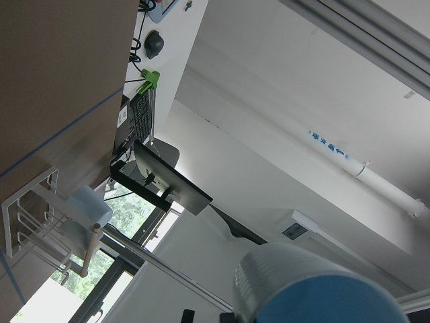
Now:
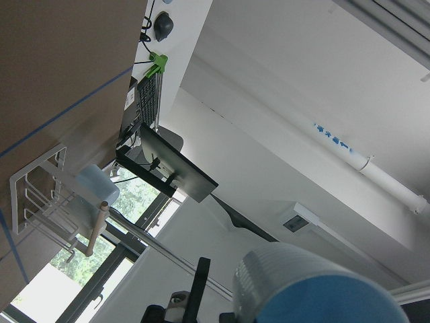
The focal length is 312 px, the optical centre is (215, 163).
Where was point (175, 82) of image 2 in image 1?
[168, 96]
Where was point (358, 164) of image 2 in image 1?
[354, 170]
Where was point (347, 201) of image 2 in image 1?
[344, 207]
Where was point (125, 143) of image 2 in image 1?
[120, 158]
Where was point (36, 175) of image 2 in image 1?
[29, 198]
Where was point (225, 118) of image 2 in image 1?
[220, 129]
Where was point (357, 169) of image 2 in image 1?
[353, 175]
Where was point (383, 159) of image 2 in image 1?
[380, 164]
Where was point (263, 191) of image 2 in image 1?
[261, 199]
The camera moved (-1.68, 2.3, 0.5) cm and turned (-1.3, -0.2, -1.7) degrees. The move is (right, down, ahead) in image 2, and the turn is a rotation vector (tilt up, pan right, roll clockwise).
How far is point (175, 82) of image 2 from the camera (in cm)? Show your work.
Same point in image 1: (168, 96)
Lens distortion: small
Without the rotation = (168, 96) rotated by (1.3, 0.2, 1.7) degrees = (171, 87)
Shift in y = 87 - 82 = 5 px, too small to triangulate
Depth by eye ~ 153.7 cm
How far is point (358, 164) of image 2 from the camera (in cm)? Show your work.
Same point in image 1: (354, 170)
Lens distortion: small
Without the rotation = (354, 170) rotated by (1.3, 0.2, 1.7) degrees = (355, 167)
Shift in x = 355 - 358 = -3 px, too small to triangulate
Depth by eye ~ 246.7 cm
